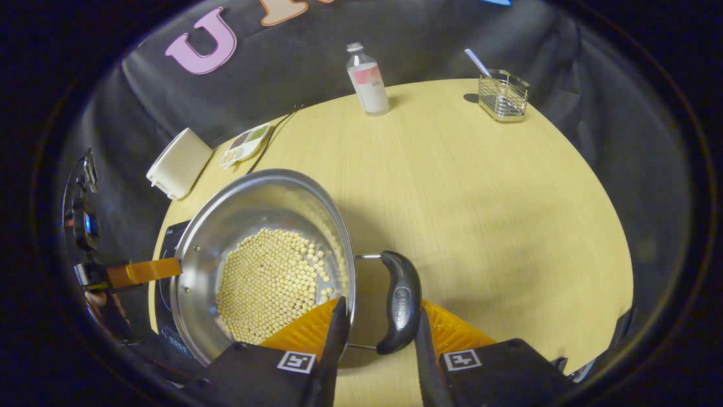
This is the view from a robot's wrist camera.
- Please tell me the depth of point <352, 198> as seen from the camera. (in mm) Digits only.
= 312
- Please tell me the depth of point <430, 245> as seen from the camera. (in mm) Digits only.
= 236
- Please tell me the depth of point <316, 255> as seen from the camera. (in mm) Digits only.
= 223
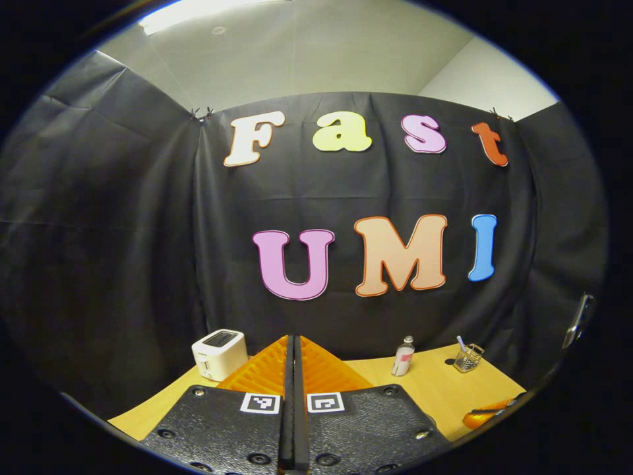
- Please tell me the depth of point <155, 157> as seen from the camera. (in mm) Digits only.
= 671
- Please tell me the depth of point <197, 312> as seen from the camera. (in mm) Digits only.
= 812
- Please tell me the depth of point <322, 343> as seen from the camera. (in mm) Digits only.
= 761
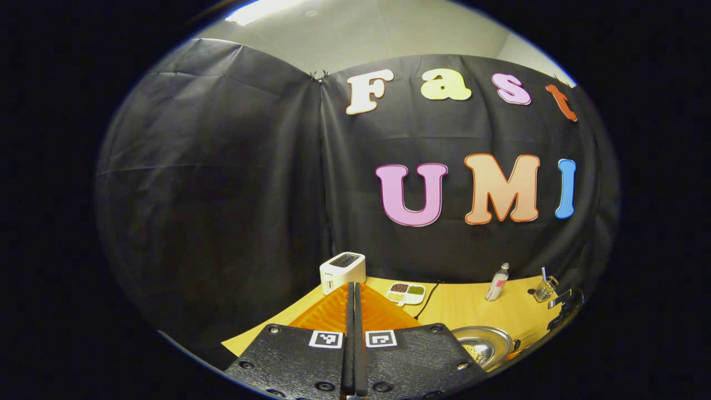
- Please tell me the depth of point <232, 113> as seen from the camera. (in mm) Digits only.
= 523
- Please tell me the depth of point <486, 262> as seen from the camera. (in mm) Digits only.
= 601
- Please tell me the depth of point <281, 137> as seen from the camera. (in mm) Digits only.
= 761
